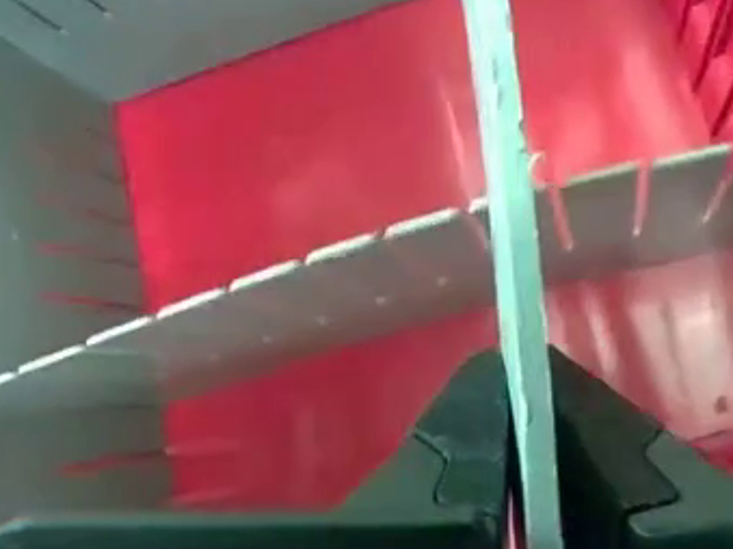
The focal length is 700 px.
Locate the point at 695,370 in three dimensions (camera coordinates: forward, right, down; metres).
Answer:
(0.298, 0.147, 0.043)

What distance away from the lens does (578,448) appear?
70 mm

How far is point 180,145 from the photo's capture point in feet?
1.356

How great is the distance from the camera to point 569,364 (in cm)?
9.2

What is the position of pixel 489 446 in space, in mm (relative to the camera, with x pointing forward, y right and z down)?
(69, 12, 17)

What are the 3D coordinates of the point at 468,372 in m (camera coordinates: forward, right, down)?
(0.090, 0.013, 0.013)

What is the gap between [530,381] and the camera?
7.0 cm

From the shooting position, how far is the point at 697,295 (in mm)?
303

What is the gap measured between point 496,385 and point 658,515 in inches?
1.25

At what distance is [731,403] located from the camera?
0.956 feet

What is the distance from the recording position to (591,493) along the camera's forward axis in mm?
66

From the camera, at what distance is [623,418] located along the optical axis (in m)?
0.074

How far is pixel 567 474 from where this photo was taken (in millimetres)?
72
